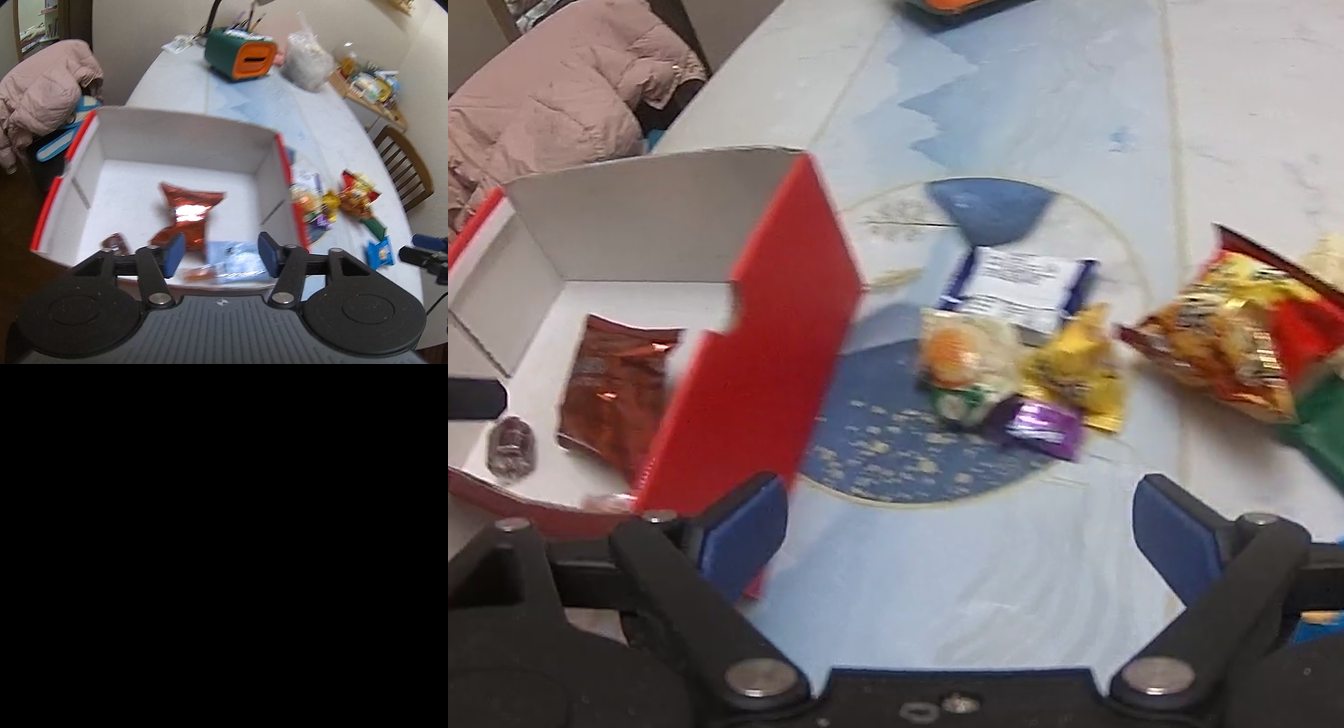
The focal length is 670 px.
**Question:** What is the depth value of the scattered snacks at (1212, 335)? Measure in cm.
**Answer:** around 27.6 cm

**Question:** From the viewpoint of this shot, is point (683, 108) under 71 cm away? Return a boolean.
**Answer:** false

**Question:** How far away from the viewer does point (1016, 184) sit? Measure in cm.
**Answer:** around 44.5 cm

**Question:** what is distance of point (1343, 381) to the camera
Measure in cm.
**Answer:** around 28.6 cm

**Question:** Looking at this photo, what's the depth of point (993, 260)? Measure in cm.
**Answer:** around 38.2 cm

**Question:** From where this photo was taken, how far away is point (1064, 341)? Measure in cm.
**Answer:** around 30.5 cm

